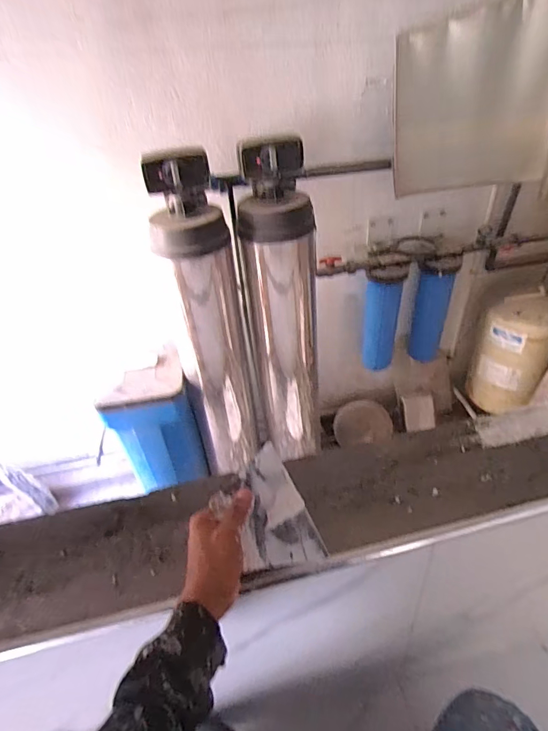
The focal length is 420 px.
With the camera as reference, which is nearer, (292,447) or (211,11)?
(211,11)

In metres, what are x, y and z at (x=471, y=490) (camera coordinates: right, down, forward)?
(0.253, 0.160, 0.542)

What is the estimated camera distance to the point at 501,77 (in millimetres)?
1568

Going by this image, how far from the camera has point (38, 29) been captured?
1.48m

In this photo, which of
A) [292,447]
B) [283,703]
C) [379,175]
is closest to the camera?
[283,703]

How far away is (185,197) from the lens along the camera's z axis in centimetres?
138.5

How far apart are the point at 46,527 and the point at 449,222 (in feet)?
6.82

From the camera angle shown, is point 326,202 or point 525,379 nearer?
point 326,202

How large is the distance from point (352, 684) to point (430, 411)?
199.7 cm

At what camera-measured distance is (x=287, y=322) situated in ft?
5.68

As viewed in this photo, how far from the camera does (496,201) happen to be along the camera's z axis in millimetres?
2053

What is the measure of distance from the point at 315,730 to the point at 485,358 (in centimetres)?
198.5

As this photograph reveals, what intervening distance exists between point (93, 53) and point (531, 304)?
209.9cm

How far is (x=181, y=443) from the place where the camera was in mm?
1973

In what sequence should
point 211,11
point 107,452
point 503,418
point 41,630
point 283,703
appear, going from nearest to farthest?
point 41,630 < point 503,418 < point 283,703 < point 211,11 < point 107,452

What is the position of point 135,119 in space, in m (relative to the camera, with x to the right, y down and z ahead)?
(-0.544, -0.967, 1.668)

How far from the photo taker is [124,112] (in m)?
1.65

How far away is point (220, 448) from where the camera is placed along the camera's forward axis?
208.5cm

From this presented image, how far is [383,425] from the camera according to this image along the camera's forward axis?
2603 mm

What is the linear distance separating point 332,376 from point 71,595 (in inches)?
81.08

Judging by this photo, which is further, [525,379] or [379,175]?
[525,379]

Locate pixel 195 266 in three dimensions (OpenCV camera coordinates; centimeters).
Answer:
(-28.0, -35.2, 150.3)

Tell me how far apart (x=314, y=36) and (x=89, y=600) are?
187.7cm
